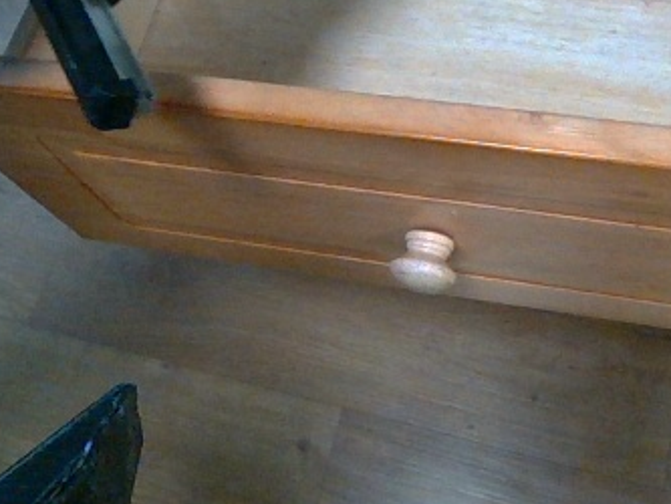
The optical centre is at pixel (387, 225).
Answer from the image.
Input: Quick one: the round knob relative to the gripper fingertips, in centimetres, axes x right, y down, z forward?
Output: [0.4, -0.6, 18.5]
